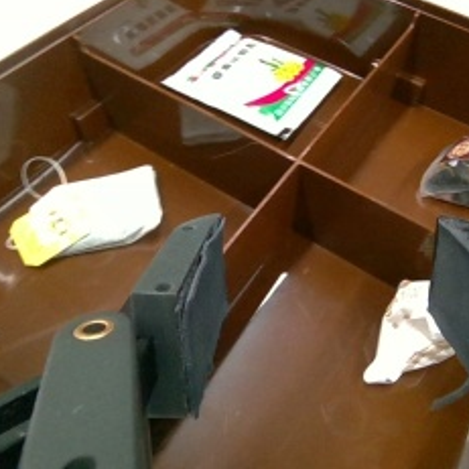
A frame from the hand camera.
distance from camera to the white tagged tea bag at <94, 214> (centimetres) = 20.2
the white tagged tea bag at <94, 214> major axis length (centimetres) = 6.7
